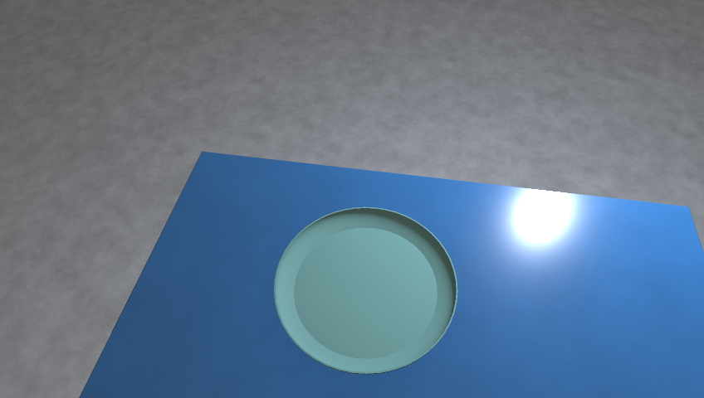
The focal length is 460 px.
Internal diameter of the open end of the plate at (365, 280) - 17.4 centimetres
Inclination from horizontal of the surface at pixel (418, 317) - 0 degrees
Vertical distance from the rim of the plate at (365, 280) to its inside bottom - 1.4 centimetres
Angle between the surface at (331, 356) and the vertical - 66 degrees
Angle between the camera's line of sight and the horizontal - 53 degrees
